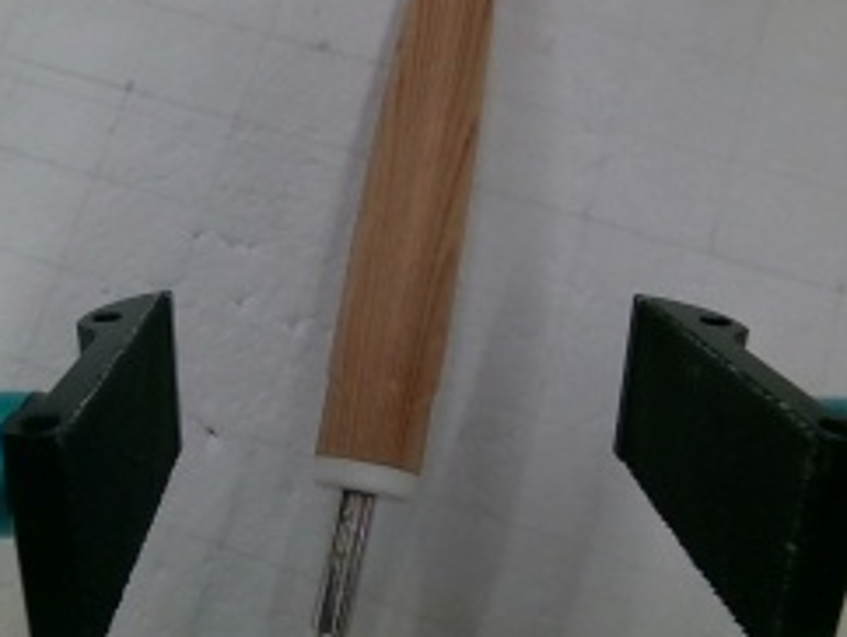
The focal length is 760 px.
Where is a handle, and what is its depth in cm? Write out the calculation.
Location: (418, 180)
Edges: (369, 169), (469, 187)
Apparent span = √((469 − 369)² + (187 − 169)²) = 102 px
Physical span ≈ 1.7 cm
Depth = focal length × physical span ÷ apparent span = 760 × 1.7 ÷ 102 = 12.7 cm
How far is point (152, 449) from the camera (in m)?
0.093
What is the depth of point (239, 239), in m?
0.148
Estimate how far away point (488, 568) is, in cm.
13.4
